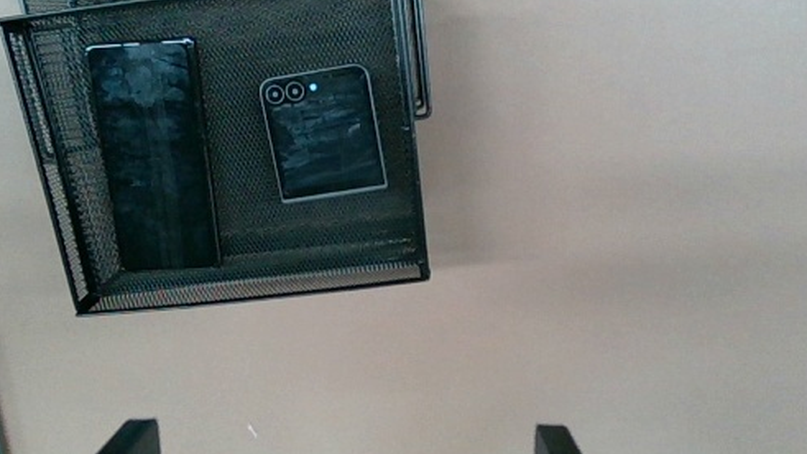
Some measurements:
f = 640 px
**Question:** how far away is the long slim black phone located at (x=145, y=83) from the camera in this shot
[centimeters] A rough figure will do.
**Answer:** 41 centimeters.

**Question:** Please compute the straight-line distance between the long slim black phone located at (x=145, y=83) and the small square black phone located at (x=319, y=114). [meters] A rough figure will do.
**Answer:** 0.11 meters.

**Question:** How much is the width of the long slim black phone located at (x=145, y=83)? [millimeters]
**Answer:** 69 millimeters.

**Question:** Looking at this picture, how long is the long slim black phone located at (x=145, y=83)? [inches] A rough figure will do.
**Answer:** 6 inches.

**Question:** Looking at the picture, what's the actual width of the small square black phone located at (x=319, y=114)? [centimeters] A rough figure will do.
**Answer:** 7 centimeters.

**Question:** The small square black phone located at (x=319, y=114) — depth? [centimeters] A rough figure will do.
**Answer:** 42 centimeters.

